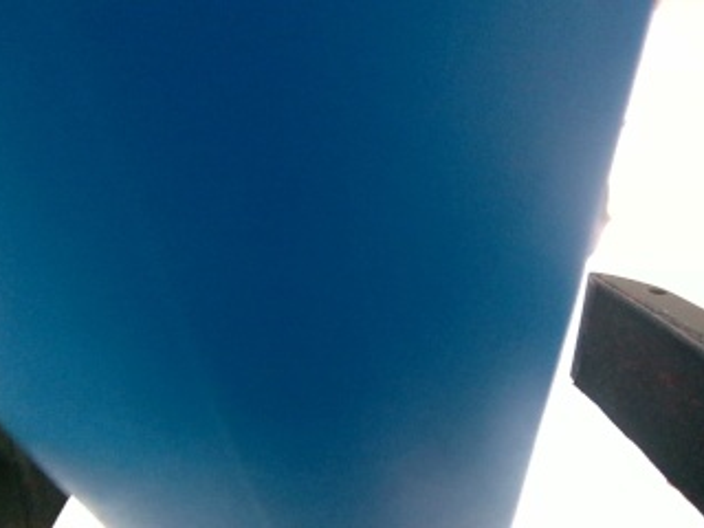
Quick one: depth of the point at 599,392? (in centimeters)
9.0
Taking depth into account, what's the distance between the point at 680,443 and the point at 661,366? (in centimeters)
1.1
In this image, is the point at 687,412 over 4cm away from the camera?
Yes
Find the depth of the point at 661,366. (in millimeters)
76
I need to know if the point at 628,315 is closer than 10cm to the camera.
Yes
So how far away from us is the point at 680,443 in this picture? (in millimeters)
74
